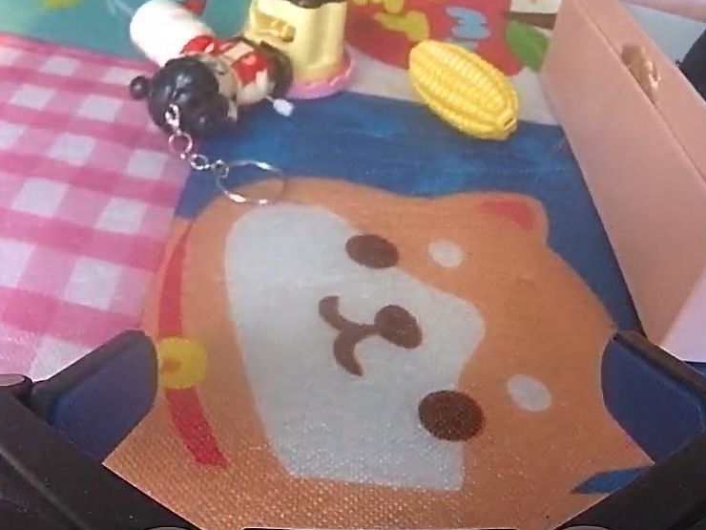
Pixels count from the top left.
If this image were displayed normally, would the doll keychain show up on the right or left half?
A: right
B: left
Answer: B
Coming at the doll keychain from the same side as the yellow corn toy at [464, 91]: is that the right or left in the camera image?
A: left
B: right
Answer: B
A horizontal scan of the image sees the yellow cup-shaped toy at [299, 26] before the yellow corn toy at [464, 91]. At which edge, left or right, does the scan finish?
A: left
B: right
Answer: B
